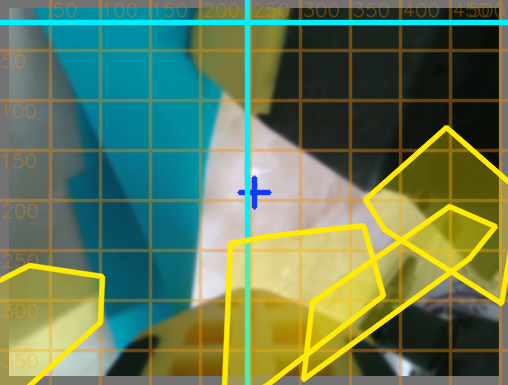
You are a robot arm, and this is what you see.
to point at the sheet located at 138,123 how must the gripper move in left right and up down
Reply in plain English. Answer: Shift it 3.3 cm left and 5.2 cm up.
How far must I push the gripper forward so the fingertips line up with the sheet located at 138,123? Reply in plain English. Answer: 1.9 cm.
